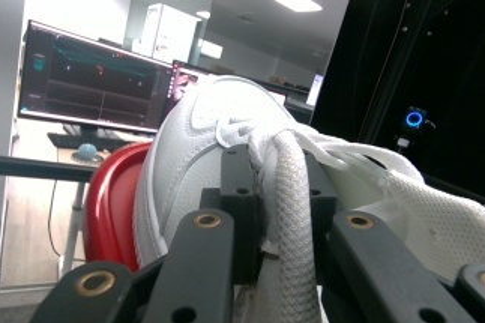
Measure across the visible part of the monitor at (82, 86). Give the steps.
True size ≈ 59.7 cm
Endpoints: (22, 67), (163, 111)
Apparent size = √((163 - 22)² + (111 - 67)²) = 148 px
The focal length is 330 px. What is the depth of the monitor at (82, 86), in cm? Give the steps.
Depth = focal length · true size / apparent size = 330 · 59.7 / 148 = 133.1 cm
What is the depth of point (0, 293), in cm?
139.8
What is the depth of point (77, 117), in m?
1.371
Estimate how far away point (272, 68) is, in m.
4.109
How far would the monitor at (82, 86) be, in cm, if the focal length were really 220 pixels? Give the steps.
Depth = focal length · true size / apparent size = 220 · 59.7 / 148 = 88.7 cm
